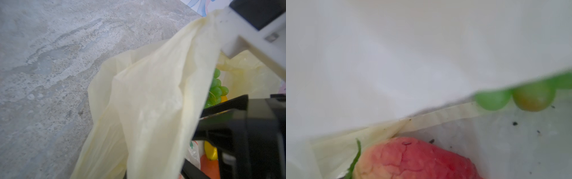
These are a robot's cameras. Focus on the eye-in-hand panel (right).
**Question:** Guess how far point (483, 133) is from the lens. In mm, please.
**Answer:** 111 millimetres, roughly.

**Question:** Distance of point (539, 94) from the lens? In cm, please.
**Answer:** Its depth is about 8.8 centimetres.

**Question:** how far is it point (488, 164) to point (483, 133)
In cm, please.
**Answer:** About 1.7 centimetres apart.

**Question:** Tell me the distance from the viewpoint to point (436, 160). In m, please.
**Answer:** That's 0.092 metres.

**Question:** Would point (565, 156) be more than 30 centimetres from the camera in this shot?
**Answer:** no

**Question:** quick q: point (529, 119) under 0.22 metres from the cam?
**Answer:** yes

